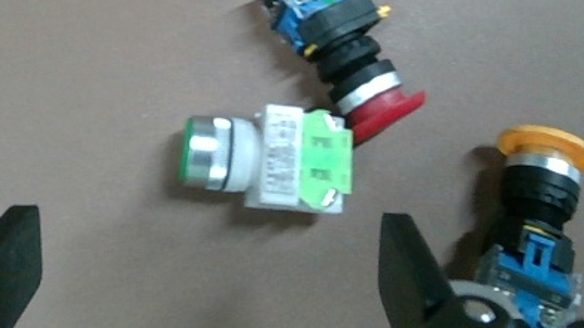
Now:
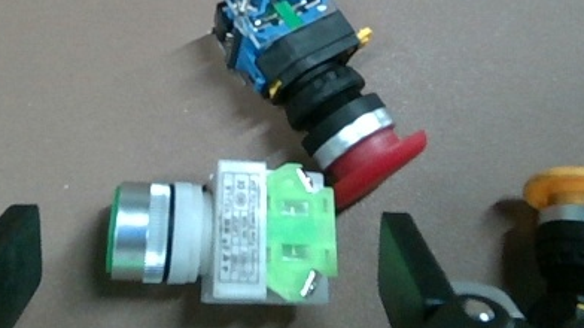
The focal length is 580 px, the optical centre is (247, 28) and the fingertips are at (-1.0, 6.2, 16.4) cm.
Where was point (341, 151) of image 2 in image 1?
[359, 102]
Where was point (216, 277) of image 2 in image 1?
[262, 188]
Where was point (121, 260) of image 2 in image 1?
[194, 172]
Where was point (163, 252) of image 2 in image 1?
[224, 168]
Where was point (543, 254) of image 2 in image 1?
[505, 188]
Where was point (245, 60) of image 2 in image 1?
[287, 25]
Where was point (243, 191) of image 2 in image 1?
[284, 128]
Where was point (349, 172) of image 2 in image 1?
[364, 118]
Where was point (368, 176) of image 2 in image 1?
[379, 123]
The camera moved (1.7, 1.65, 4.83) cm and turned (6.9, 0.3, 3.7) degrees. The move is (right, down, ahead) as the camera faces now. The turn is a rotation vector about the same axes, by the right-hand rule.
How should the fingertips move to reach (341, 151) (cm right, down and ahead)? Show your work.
Same point in image 1: (359, 102)
Lens distortion: small
Corrected for the turn = (359, 102) rotated by (-6.9, -0.3, -3.7) degrees = (365, 167)
Disparity in x = 365 - 341 = 24 px
Pixels from centre = 365 - 247 = 118 px
Depth = (focal length * move right - pixels from centre * move ahead) / disparity = (580 * 1.7 - 118 * 4.83) / 24 = (986 - 569.94) / 24 = 416.06 / 24 = 17.3 cm
Right of the camera = (x - centre x) * depth / focal length = (341 - 247) * 17.3 / 580 = 2.8 cm
Down from the camera = (y - centre y) * depth / focal length = (151 - 28) * 17.3 / 580 = 3.7 cm
From the fingertips = (right, down, depth) - fingertips = (2.8, 3.7, 17.3) - (-1.0, 6.2, 16.4) = (3.8, -2.5, 0.9) cm
Between the fingers? no
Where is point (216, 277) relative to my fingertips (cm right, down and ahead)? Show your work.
Same point in image 1: (262, 188)
Lens distortion: small
Corrected for the turn = (262, 188) rotated by (-6.9, -0.3, -3.7) degrees = (273, 265)
Disparity in x = 273 - 216 = 57 px
Pixels from centre = 273 - 247 = 26 px
Depth = (focal length * move right - pixels from centre * move ahead) / disparity = (580 * 1.7 - 26 * 4.83) / 57 = (986 - 125.58) / 57 = 860.42 / 57 = 15.1 cm
Right of the camera = (x - centre x) * depth / focal length = (216 - 247) * 15.1 / 580 = -0.8 cm
Down from the camera = (y - centre y) * depth / focal length = (277 - 28) * 15.1 / 580 = 6.5 cm
From the fingertips = (right, down, depth) - fingertips = (-0.8, 6.5, 15.1) - (-1.0, 6.2, 16.4) = (0.2, 0.3, -1.3) cm
Between the fingers? yes
